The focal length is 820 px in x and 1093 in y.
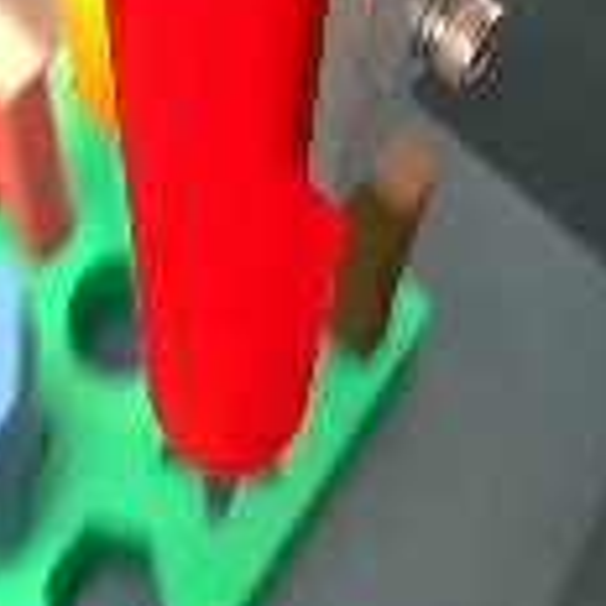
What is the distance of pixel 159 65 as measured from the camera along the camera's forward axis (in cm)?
12.3

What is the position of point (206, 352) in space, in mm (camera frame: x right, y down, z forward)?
(-21, 8, 176)

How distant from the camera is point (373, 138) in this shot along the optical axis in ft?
0.413

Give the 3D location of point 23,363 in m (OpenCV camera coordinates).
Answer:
(-0.100, 0.016, 0.285)

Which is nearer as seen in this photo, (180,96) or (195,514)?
(180,96)

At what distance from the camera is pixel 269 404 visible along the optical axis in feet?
0.646

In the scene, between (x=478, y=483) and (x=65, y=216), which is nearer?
(x=65, y=216)

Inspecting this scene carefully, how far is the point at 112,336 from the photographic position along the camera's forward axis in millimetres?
444

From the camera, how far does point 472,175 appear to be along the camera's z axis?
0.518 m

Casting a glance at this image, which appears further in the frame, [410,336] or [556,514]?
[556,514]

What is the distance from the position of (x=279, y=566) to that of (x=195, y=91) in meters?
0.315

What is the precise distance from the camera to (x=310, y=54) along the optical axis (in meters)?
0.123

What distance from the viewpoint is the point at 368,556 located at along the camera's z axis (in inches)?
16.72

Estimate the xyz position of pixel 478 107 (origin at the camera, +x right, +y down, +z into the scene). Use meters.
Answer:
(0.105, -0.090, 0.504)

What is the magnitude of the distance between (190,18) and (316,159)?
0.027m

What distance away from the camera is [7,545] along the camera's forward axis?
13.42 inches

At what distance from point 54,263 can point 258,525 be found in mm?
140

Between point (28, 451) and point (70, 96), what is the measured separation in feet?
0.614

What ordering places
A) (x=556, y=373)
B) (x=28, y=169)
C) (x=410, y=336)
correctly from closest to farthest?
1. (x=28, y=169)
2. (x=410, y=336)
3. (x=556, y=373)

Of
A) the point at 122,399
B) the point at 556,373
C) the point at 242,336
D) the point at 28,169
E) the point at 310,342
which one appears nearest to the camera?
the point at 242,336

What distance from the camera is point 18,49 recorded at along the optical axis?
0.322 m

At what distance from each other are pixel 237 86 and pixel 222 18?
1.1cm

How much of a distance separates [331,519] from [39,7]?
31.6cm
